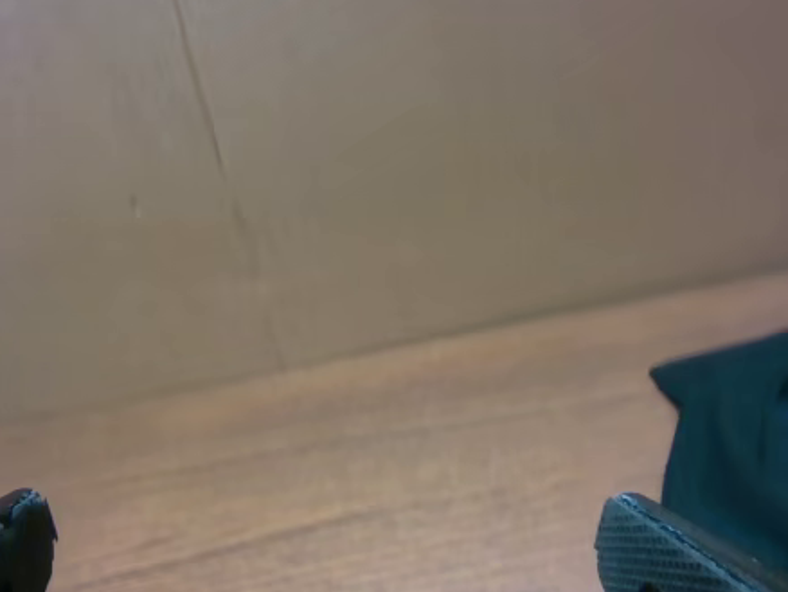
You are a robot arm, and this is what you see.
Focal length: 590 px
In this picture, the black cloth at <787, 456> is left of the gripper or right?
I'm going with right.
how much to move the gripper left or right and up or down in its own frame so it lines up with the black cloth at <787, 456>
Shift 292 mm right and 165 mm down.
